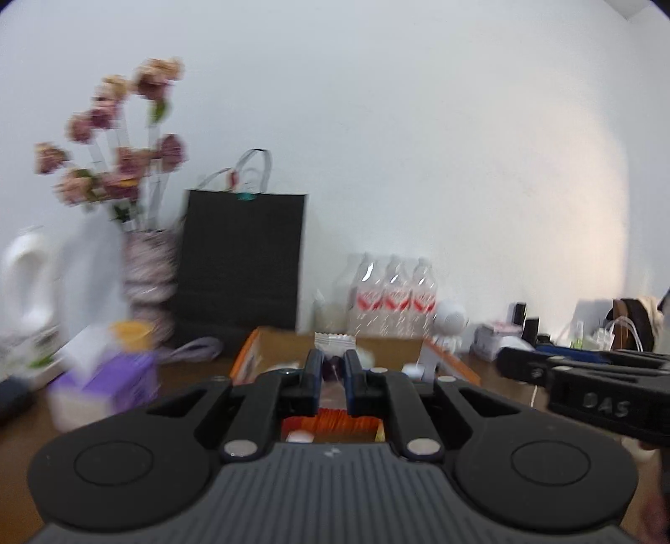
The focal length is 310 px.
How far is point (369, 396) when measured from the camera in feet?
0.311

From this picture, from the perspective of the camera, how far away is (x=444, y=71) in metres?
0.655

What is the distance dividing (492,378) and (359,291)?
34.0 centimetres

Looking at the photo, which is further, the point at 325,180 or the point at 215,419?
the point at 325,180

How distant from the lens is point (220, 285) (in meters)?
0.573

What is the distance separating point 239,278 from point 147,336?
8.16 inches

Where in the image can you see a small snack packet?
[334,344]

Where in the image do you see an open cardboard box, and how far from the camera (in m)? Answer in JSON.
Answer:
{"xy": [293, 341], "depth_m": 0.563}

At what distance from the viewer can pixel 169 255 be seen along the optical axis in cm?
57.6

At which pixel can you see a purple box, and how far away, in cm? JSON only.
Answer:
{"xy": [105, 387], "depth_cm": 26.0}

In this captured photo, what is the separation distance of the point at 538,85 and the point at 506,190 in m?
0.413

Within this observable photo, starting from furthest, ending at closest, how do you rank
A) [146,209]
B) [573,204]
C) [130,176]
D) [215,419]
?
[573,204], [146,209], [130,176], [215,419]

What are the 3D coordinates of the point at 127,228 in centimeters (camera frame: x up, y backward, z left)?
(10.9, -54.8, 43.1)

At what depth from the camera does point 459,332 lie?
67.1 cm

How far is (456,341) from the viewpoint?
0.685m

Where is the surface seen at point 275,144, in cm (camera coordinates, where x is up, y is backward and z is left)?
(30.9, -65.5, 13.1)

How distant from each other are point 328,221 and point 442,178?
0.295m

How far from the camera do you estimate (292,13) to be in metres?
0.605

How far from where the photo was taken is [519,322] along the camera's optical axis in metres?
0.721
